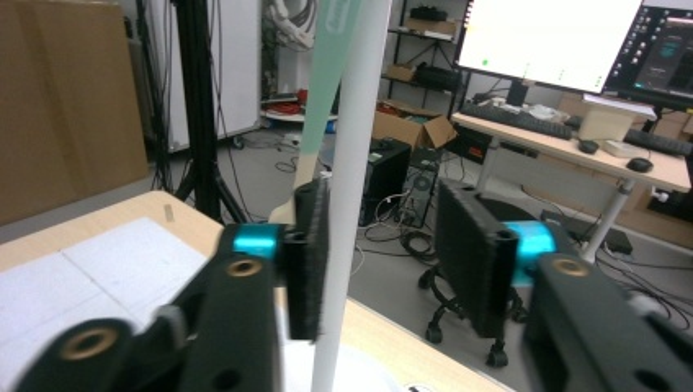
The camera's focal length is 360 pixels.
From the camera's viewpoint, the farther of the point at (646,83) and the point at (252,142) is the point at (252,142).
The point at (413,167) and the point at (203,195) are 3.1 ft apart.
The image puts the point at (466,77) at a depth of 8.9 ft.
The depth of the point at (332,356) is 0.9 ft.
